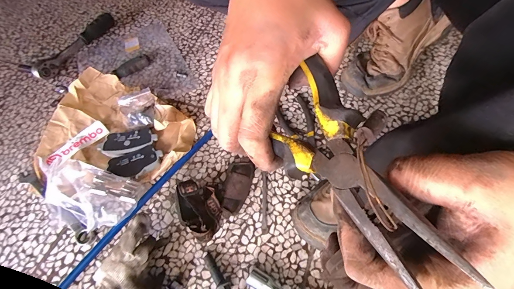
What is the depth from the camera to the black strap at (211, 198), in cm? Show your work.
Edge pixels: (176, 203), (254, 174)
Actual span across the view ≈ 13.8 cm
Span in pixels = sqrt((254 - 176)^2 + (203 - 174)^2) = 83 px
Focal length ≈ 270 px
Distance from the camera = focal length * actual span / span in pixels = 270 * 13.8 / 83 = 44.9 cm
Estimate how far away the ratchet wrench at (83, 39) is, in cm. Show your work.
Edge pixels: (34, 76), (113, 18)
Actual span across the view ≈ 25.1 cm
Span in pixels = sqrt((113 - 34)^2 + (76 - 18)^2) = 98 px
Distance from the camera = focal length * actual span / span in pixels = 270 * 25.1 / 98 = 69.2 cm
